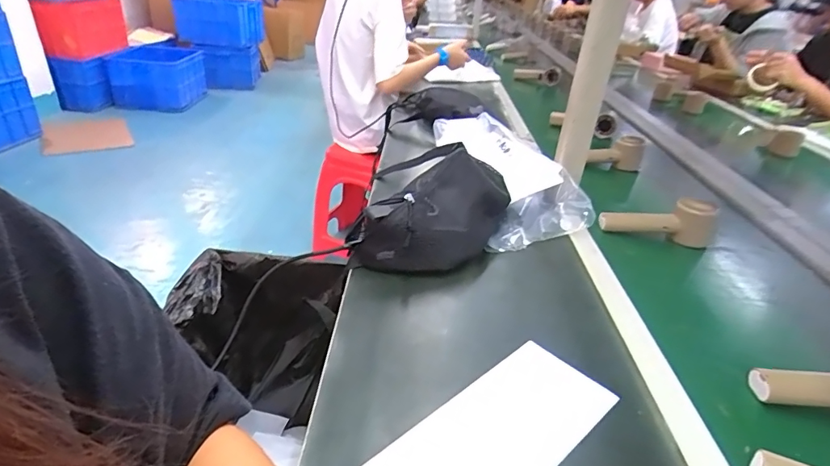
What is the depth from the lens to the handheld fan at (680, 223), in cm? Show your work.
Edges: (601, 212), (715, 234)
Physical span across the view ≈ 17.7 cm
Span in pixels = √((715 − 601)² + (234 − 212)²) = 116 px
Focal length ≈ 460 px
Depth = focal length × physical span ÷ span in pixels = 460 × 17.7 ÷ 116 = 70.2 cm
